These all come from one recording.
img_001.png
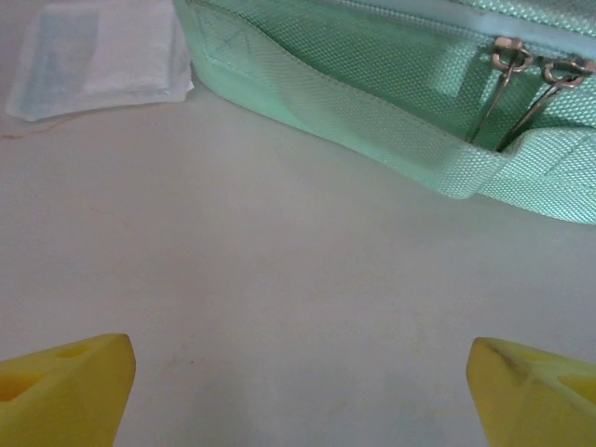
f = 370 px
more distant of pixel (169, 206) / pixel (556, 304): pixel (169, 206)
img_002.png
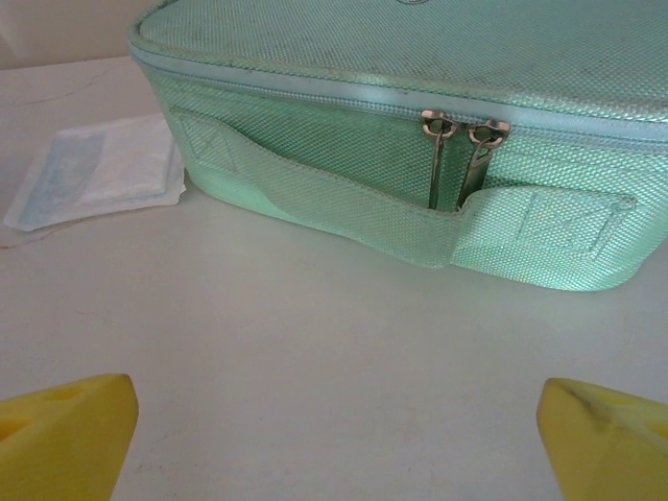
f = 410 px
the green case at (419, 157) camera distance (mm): 143
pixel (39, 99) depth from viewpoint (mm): 339
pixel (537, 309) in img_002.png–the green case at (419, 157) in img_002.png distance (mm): 88
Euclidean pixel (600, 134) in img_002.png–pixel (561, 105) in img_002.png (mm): 14
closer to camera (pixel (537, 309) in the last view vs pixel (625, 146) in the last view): pixel (625, 146) in the last view
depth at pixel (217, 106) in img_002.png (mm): 171
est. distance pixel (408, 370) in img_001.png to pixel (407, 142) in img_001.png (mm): 89
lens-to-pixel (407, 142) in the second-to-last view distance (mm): 133
